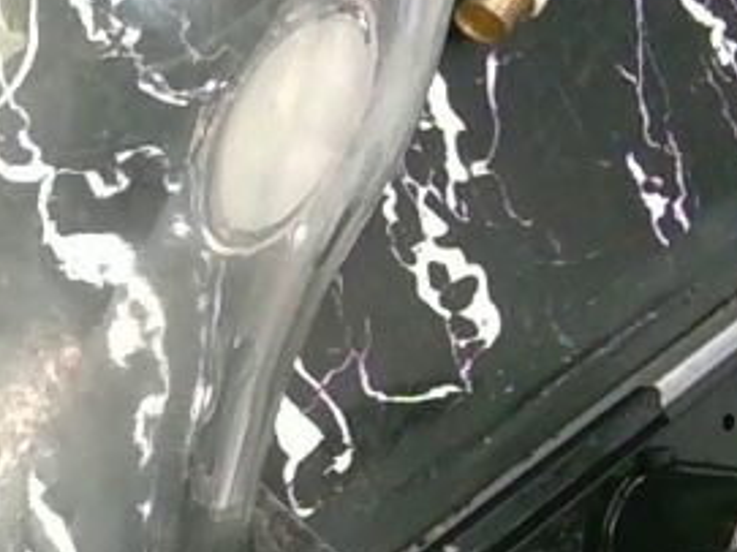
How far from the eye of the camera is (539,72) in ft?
1.432

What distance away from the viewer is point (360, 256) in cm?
39.3

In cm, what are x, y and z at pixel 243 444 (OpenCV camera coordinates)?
(-1.1, 1.5, 10.8)

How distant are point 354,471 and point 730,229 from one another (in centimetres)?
18.6

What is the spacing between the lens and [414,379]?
40.4cm

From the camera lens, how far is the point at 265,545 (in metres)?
0.116

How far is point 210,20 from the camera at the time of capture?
96 mm

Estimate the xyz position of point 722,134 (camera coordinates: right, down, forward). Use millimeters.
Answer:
(127, -51, 484)

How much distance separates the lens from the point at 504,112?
0.427 metres

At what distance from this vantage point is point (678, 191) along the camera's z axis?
472 mm

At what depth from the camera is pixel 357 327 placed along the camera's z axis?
391 millimetres

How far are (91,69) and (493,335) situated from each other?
339 millimetres

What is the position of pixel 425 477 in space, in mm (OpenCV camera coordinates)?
(18, 67, 405)

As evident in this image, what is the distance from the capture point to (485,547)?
41.6cm

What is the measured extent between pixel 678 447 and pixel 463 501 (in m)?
0.089
